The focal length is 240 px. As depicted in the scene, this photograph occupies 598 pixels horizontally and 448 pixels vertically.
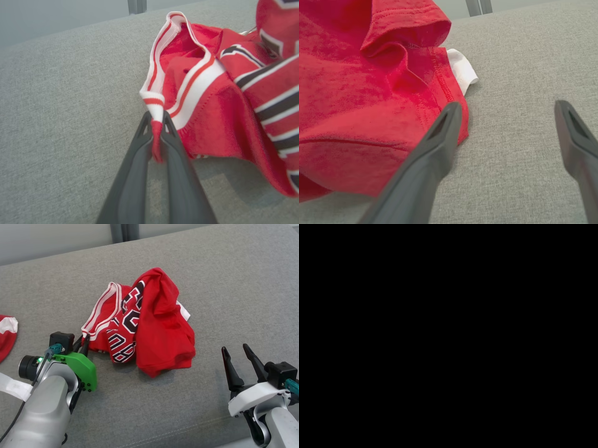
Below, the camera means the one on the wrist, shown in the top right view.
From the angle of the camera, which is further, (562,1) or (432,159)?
(562,1)

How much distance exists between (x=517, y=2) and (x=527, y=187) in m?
0.647

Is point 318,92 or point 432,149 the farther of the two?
point 318,92

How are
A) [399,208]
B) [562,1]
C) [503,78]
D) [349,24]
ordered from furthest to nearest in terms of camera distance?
[562,1] → [503,78] → [349,24] → [399,208]

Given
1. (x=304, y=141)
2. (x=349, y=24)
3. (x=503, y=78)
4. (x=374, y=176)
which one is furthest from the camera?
(x=503, y=78)

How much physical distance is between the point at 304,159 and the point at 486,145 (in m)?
0.123

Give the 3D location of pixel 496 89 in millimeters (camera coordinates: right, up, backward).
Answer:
(50, 23, -243)

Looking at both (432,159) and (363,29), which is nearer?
(432,159)

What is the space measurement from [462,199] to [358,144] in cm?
8.2

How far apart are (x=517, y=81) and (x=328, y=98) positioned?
0.551ft

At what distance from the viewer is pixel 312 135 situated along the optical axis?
15.8 centimetres

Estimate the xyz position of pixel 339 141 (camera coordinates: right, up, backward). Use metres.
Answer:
(-0.066, -0.017, -0.164)

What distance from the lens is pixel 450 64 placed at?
260mm

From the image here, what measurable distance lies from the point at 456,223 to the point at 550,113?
0.117 meters

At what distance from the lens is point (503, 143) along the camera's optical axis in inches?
7.80

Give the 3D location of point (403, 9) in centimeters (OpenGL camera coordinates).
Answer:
(-3.8, 8.7, -20.6)

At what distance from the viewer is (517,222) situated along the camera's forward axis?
0.159 metres

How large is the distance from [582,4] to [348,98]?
37.3cm

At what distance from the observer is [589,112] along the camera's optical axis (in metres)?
0.189

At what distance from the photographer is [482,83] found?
25.8 centimetres

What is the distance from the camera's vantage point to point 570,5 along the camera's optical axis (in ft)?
1.152

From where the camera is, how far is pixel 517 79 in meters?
0.244

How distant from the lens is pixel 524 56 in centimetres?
27.1
